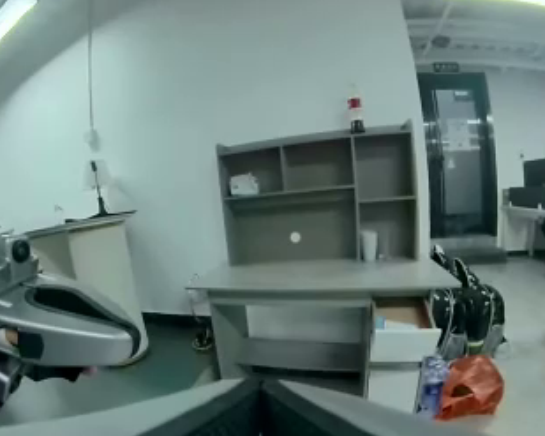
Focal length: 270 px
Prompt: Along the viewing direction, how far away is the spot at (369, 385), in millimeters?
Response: 911 millimeters.

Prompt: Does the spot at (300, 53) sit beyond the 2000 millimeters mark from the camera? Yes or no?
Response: No.

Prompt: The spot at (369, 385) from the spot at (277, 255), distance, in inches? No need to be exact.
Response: 30 inches.

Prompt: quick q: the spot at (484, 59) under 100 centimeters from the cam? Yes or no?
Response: No.

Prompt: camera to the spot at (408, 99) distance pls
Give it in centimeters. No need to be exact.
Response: 115 centimeters.

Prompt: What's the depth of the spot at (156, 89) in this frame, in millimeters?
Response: 1464 millimeters.

